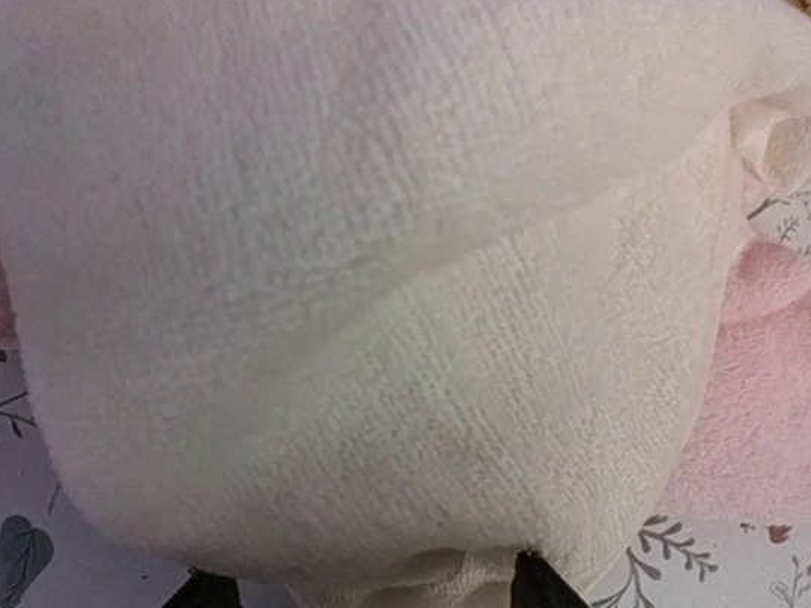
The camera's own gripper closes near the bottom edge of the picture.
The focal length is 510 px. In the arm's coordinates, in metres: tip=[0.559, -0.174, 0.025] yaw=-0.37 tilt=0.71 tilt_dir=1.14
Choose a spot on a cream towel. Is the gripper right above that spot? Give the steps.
Cream towel: at (370, 247)
Spot straight below the gripper: (376, 583)
Offset right in the image: about -0.002 m
Offset up in the image: about 0.051 m
Image right, in the arm's axes = (cos(yaw), sin(yaw)) = (cos(-0.37), sin(-0.37)) = (0.932, -0.362)
Image up, in the arm's axes = (-sin(yaw), cos(yaw)) = (0.362, 0.932)
Move = offset right * image right + offset up * image up = -0.002 * (0.932, -0.362) + 0.051 * (0.362, 0.932) = (0.017, 0.048) m
Goal = tip + move = (0.559, -0.174) + (0.017, 0.048) = (0.576, -0.126) m
Distance to move = sqrt(0.017^2 + 0.048^2) = 0.051 m
Lined up (within 0.02 m)? 0.051 >= 0.02, so no
